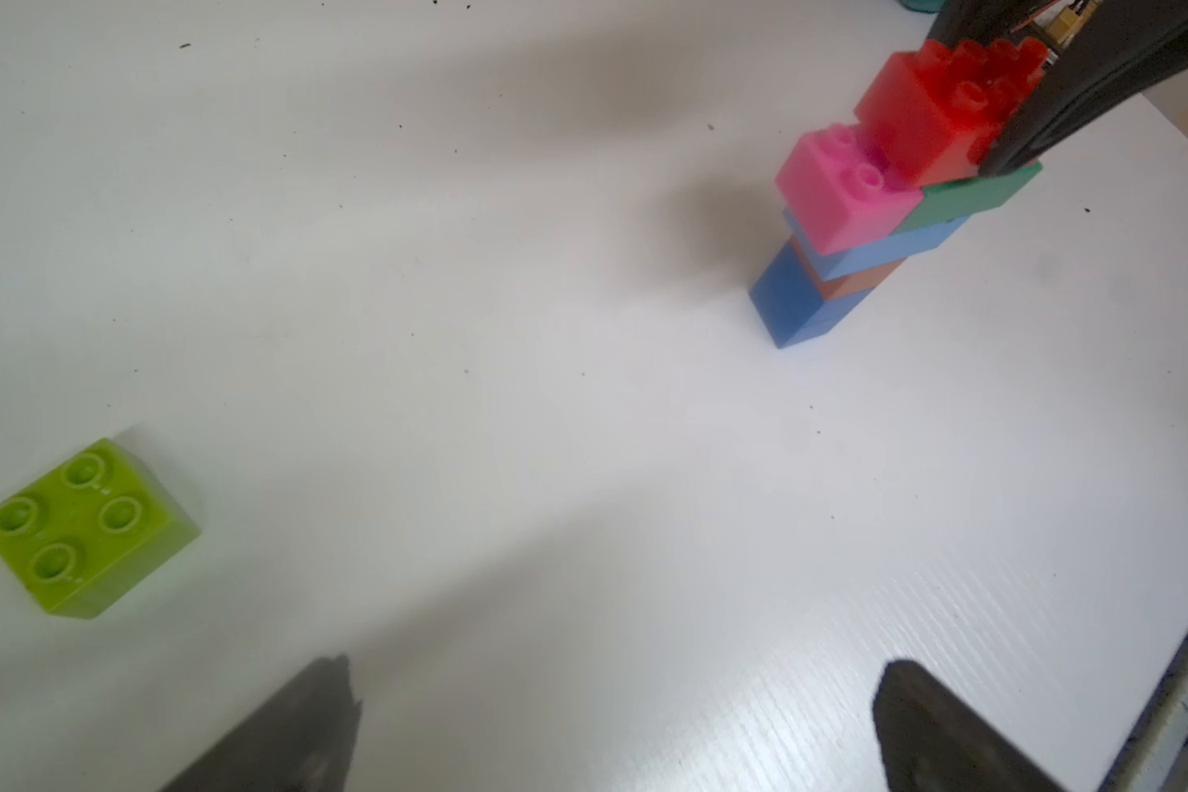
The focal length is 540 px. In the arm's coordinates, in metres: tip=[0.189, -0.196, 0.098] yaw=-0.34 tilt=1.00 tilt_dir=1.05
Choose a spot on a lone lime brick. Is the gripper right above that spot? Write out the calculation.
Lone lime brick: pixel (87, 530)
Going straight down, the gripper lands at: (543, 691)
Offset right in the image ≈ -0.127 m
Offset up in the image ≈ 0.036 m
Image right, in the arm's axes = (cos(yaw), sin(yaw)) = (cos(-0.34), sin(-0.34)) = (0.943, -0.333)
Image up, in the arm's axes = (-sin(yaw), cos(yaw)) = (0.333, 0.943)
Move = offset right × image right + offset up × image up = -0.127 × (0.943, -0.333) + 0.036 × (0.333, 0.943) = (-0.108, 0.076) m
Goal = tip + move = (0.189, -0.196) + (-0.108, 0.076) = (0.081, -0.120) m
Distance to move = √((-0.108)² + 0.076²) = 0.132 m
Lined up (within 0.02 m)? 0.132 ≥ 0.02, so no
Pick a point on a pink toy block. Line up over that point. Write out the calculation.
Pink toy block: pixel (839, 239)
Going straight down, the gripper lands at: (543, 691)
Offset right in the image ≈ 0.079 m
Offset up in the image ≈ 0.121 m
Image right, in the arm's axes = (cos(yaw), sin(yaw)) = (cos(-0.34), sin(-0.34)) = (0.943, -0.333)
Image up, in the arm's axes = (-sin(yaw), cos(yaw)) = (0.333, 0.943)
Move = offset right × image right + offset up × image up = 0.079 × (0.943, -0.333) + 0.121 × (0.333, 0.943) = (0.115, 0.088) m
Goal = tip + move = (0.189, -0.196) + (0.115, 0.088) = (0.304, -0.108) m
Distance to move = √(0.115² + 0.088²) = 0.145 m
Lined up to begin with (within 0.02 m)? 0.145 ≥ 0.02, so no
